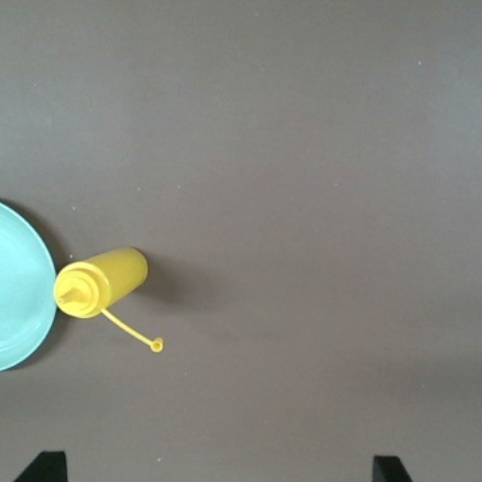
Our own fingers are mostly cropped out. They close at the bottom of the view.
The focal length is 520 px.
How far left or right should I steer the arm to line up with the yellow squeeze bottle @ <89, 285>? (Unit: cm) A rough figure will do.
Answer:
12 cm to the left
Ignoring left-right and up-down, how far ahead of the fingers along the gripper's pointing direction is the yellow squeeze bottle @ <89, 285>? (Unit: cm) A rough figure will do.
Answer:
27 cm
